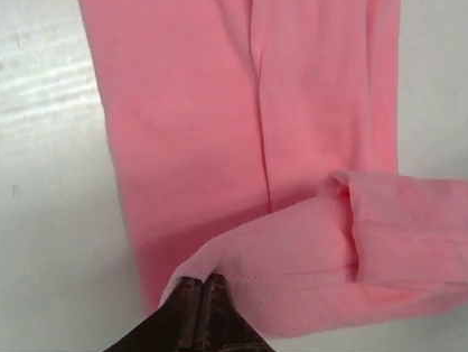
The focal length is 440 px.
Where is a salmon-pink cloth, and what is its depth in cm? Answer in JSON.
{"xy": [245, 73], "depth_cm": 25.0}
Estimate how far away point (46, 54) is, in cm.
22.2
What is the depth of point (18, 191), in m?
0.232
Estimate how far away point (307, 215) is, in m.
0.178
